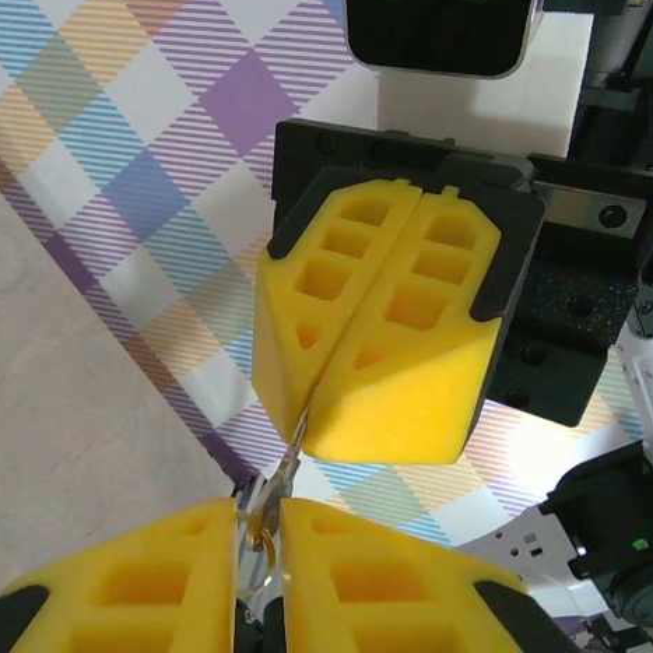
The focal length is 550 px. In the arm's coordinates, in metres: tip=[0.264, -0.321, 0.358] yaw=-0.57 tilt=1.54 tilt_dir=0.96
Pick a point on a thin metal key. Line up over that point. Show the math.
Thin metal key: pixel (295, 455)
Spot straight below the gripper: left of the picture
Offset right in the picture ≈ -0.002 m
Offset up in the picture ≈ 0.008 m
Picture right, in the arm's axes = (cos(yaw), sin(yaw)) = (cos(-0.57), sin(-0.57)) = (0.842, -0.540)
Picture up, in the arm's axes = (-sin(yaw), cos(yaw)) = (0.540, 0.842)
Move = offset right × picture right + offset up × picture up = -0.002 × (0.842, -0.540) + 0.008 × (0.540, 0.842) = (0.003, 0.008) m
Goal = tip + move = (0.264, -0.321) + (0.003, 0.008) = (0.267, -0.313) m
Length of the move = √(0.003² + 0.008²) = 0.009 m
Lined up before moving (within 0.02 m)? 0.009 < 0.02, so yes
